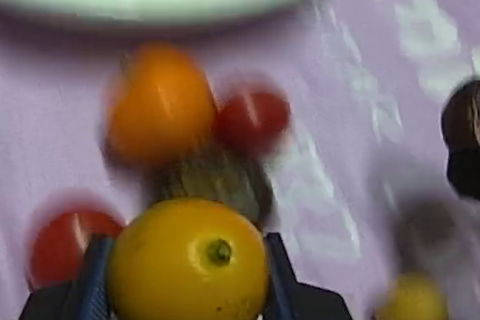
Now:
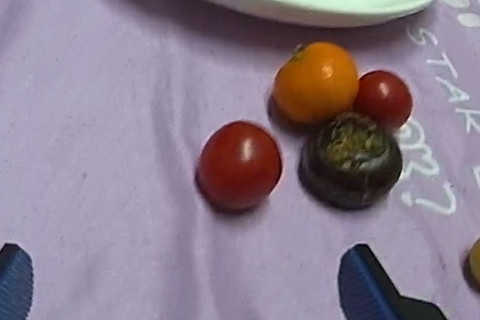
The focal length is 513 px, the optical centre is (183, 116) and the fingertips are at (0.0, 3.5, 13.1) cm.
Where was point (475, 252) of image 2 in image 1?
[384, 311]
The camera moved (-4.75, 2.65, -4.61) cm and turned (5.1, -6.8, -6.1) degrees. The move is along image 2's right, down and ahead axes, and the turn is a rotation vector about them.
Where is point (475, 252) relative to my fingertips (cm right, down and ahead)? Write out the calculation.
Match in image 1: (384, 311)
Lens distortion: noticeable, but triangulation still works here
Without the rotation = (384, 311) rotated by (-5.1, 6.8, 6.1) degrees = (441, 404)
Parallax in y = 404 - 252 = 152 px
Pixels from centre = 404 - 116 = 288 px
Depth = (focal length * move down - pixels from centre * move ahead) / parallax = (513 * 2.65 - 288 * (-4.61)) / 152 = (1359.45 - (-1327.68)) / 152 = 2687.13 / 152 = 17.7 cm
Right of the camera ≈ 11.8 cm
Down from the camera ≈ 5.5 cm
From the fingertips = (right, down, depth) - fingertips = (11.8, 5.5, 17.7) - (0.0, 3.5, 13.1) = (11.8, 2.0, 4.6) cm
Between the fingers? no
